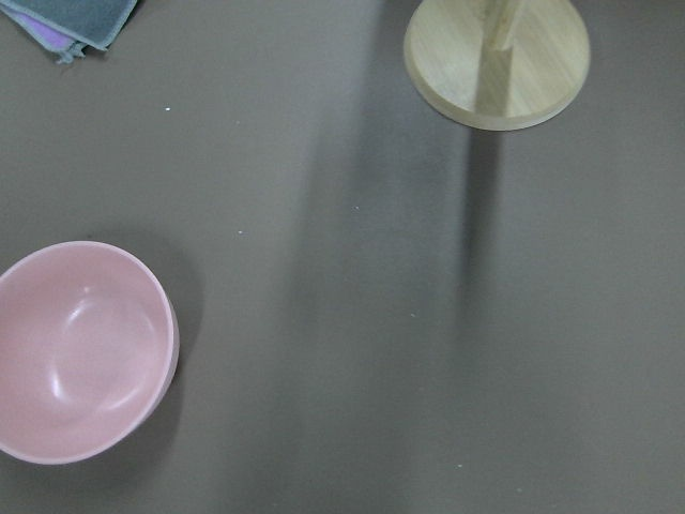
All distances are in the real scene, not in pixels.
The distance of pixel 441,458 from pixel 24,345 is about 0.29 m.
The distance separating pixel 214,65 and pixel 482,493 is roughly 0.39 m.
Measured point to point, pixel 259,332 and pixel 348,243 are 0.09 m apart.
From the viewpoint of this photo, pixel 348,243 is 0.37 m away.
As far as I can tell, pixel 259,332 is 0.36 m from the camera.
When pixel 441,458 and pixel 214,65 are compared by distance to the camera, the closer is pixel 441,458.
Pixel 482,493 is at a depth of 0.32 m.
